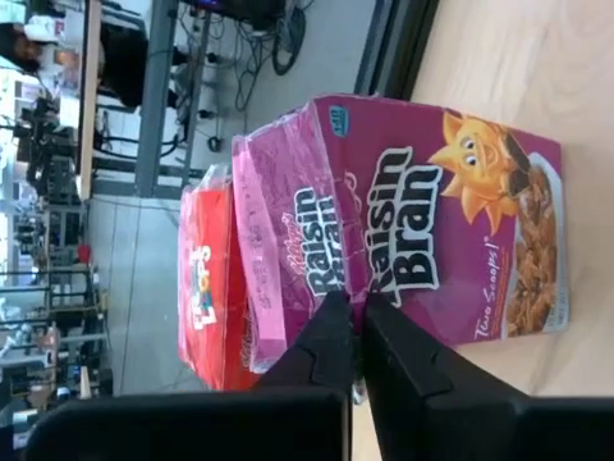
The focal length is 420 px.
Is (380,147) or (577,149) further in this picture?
(577,149)

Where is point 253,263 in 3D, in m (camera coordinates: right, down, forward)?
(-0.015, 0.009, 0.120)

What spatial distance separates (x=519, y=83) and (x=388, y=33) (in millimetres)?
84

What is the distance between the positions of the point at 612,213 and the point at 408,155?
3.14 inches

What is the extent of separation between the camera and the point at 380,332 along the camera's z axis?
8.1cm

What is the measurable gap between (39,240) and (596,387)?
161.61 inches

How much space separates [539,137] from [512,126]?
2.4cm

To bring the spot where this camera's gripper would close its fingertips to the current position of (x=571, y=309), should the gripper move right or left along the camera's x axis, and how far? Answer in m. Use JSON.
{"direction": "right", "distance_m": 0.082}

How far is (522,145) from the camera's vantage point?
13.3 cm

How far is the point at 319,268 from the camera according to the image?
105mm

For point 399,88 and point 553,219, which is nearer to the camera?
point 553,219

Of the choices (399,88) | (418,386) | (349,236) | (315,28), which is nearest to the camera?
(418,386)

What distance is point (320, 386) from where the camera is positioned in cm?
6.1

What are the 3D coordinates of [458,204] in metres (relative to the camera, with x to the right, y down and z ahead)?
(0.043, -0.007, 0.115)

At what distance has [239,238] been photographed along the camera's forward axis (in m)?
0.123

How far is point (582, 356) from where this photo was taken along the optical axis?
0.141 meters

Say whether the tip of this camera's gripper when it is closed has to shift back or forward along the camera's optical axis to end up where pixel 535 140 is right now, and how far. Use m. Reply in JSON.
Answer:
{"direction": "forward", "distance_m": 0.029}

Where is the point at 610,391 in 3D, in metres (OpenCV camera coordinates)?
(0.102, 0.054, 0.134)

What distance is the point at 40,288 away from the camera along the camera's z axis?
3.480 metres

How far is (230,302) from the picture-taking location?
5.24 inches

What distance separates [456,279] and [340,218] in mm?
40

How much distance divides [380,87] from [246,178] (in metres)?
0.132

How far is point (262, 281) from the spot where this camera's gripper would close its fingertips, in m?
0.027

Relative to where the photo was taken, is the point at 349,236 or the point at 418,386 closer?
the point at 418,386

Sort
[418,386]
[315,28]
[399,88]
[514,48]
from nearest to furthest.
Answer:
[418,386] → [514,48] → [399,88] → [315,28]

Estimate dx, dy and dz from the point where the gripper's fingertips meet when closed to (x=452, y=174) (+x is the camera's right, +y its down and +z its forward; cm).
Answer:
(2.8, -3.6, 0.6)

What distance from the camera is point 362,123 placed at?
105 mm
